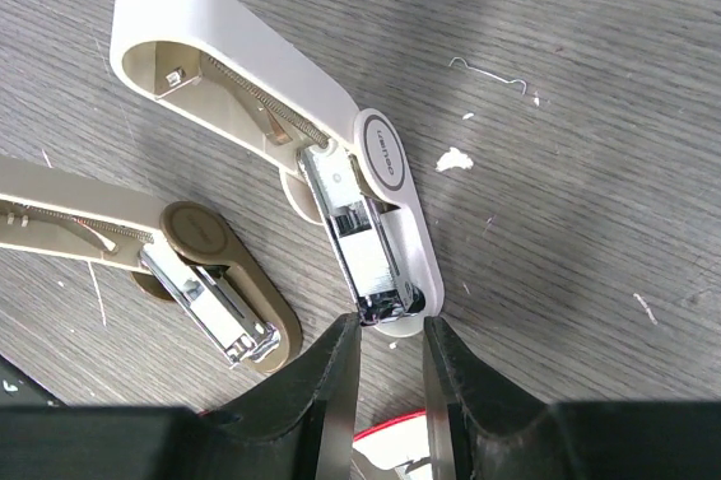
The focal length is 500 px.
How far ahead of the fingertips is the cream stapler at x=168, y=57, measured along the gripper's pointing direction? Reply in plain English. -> 1.0 cm or so.
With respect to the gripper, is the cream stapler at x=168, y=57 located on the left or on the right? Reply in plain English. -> That's left.
